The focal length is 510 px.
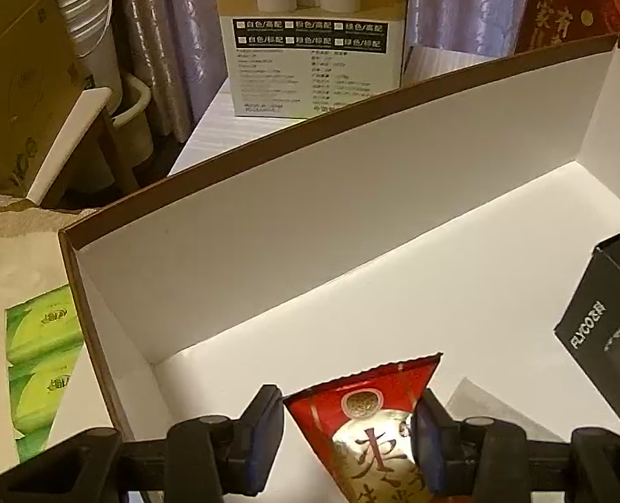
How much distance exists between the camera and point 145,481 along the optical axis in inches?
3.67

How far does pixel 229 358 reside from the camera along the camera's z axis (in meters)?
0.271

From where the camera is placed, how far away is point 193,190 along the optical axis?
7.94 inches

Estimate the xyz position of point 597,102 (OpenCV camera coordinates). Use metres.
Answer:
(0.198, -0.107, 0.307)

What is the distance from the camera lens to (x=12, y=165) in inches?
32.34

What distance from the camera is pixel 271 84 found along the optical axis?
0.373 m

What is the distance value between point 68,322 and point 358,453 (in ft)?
1.511

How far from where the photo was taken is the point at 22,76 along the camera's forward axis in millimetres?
830

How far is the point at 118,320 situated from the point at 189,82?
4.421ft

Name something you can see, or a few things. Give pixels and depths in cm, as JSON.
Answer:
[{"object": "open white-lined box", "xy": [335, 223], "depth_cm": 26.1}, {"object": "red snack packet", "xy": [373, 446], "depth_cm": 13.3}]

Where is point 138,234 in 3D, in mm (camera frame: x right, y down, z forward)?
(-70, -7, 201)

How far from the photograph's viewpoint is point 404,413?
0.445 feet

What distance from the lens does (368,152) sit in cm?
23.7

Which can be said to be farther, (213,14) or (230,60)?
(213,14)

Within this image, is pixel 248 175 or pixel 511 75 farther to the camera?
pixel 511 75

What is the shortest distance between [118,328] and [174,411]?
6.0 cm

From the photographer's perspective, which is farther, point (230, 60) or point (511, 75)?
point (230, 60)

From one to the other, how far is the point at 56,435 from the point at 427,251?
24.3 centimetres
